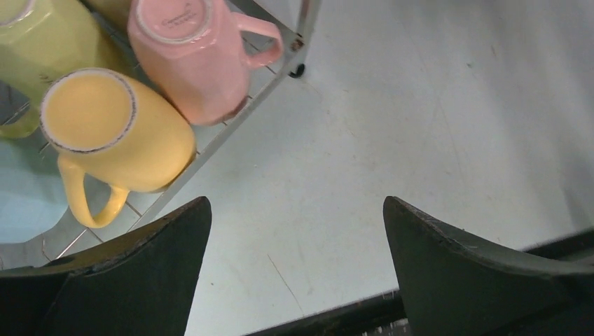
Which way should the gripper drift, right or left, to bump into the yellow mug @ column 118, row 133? left
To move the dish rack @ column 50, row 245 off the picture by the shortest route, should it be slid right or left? left
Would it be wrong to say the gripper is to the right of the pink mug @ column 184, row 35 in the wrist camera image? no
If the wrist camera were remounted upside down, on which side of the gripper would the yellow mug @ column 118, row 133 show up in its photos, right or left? right
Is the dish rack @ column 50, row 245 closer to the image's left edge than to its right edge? yes
